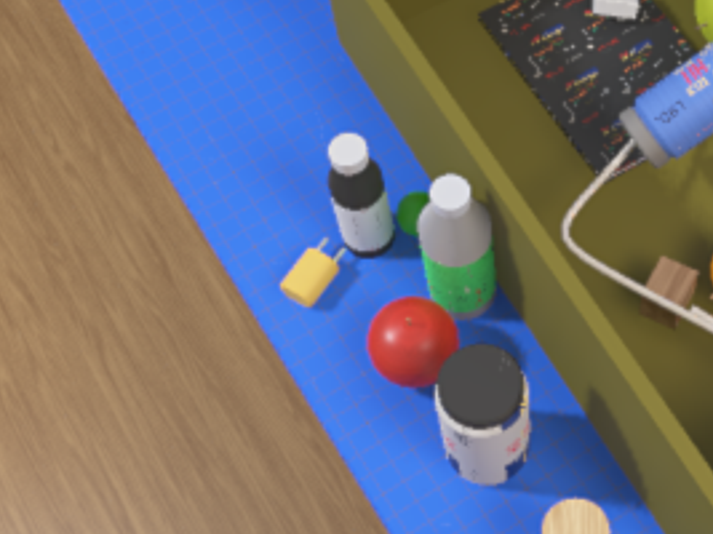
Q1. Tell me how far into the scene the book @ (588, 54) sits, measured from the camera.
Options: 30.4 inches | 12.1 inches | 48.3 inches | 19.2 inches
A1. 48.3 inches

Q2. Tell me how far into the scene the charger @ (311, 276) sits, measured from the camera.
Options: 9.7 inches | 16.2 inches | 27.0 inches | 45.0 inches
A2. 45.0 inches

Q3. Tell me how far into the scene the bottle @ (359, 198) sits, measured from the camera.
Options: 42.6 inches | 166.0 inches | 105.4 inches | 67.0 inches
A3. 42.6 inches

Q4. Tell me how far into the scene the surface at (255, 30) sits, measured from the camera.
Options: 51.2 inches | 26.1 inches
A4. 51.2 inches

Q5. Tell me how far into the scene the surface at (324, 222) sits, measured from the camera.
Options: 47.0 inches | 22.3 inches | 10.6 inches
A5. 47.0 inches

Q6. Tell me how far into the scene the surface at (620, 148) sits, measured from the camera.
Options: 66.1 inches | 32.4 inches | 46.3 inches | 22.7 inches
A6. 46.3 inches

